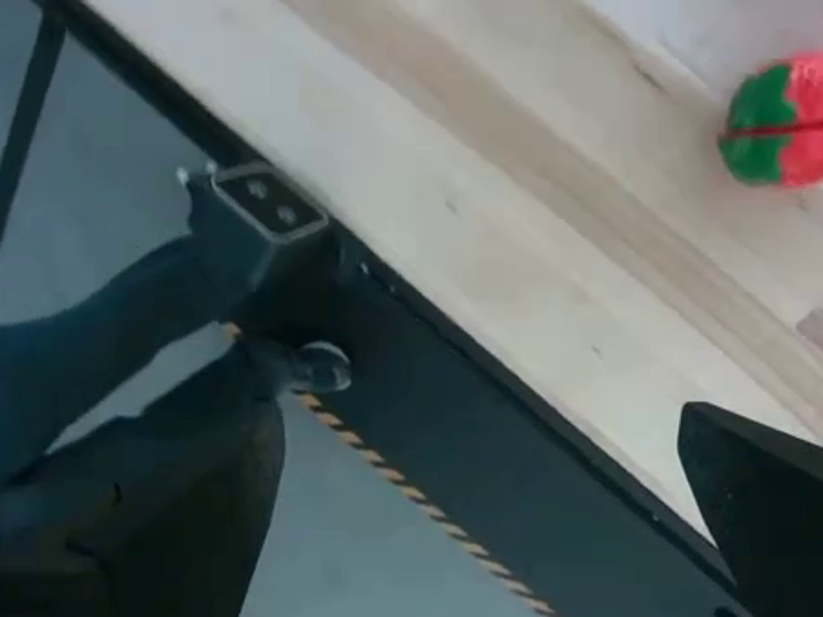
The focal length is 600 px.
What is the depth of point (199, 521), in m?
0.07
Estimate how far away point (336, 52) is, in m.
0.27
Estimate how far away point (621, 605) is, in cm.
30.3
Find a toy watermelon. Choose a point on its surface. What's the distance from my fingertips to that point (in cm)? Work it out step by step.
Where the fingertips would meet: pixel (499, 427), depth ≈ 10.9 cm
Toy watermelon: pixel (803, 103), depth ≈ 18.0 cm
Ahead = object depth − fingertip depth = 18.0 − 10.9 = 7.1 cm
Right of the fingertips ≈ 10.1 cm
Down from the fingertips ≈ -8.7 cm
Distance = √(ahead² + right² + down²) = √(7.1² + 10.1² + (-8.7)²) = 15.1 cm
